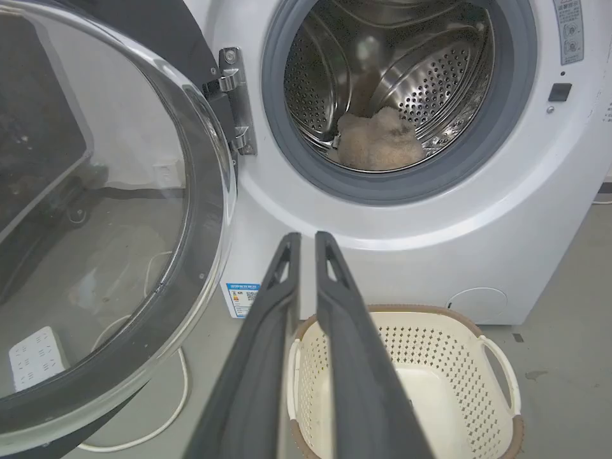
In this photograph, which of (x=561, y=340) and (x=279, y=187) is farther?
(x=561, y=340)

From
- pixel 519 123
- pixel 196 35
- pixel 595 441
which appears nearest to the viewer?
pixel 196 35

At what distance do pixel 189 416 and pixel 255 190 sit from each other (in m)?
0.431

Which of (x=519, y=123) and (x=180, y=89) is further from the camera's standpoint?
(x=519, y=123)

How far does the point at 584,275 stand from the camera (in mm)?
749

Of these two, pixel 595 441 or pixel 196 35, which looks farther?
pixel 595 441

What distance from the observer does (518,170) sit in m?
0.441

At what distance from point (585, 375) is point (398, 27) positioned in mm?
809

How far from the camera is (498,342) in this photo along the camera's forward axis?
25.20 inches

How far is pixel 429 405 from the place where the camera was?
21.66 inches

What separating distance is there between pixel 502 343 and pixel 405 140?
469 millimetres

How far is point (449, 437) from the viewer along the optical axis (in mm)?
507

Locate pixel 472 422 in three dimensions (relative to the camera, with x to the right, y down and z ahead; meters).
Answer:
(0.269, 0.314, 0.491)

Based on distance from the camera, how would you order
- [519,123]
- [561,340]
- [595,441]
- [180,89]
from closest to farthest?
[180,89] → [519,123] → [595,441] → [561,340]

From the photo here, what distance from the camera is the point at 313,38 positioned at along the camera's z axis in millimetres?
686

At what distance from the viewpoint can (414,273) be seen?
563mm

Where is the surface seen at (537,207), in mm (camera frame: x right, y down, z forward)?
(350, -33, 453)

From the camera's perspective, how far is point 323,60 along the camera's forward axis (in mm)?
717

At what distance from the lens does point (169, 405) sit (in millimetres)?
593

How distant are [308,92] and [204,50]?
47.4 cm

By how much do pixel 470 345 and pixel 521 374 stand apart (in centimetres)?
18.7

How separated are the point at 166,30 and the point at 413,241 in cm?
44.9

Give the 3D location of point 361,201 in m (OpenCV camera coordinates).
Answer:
(0.090, -0.045, 0.504)
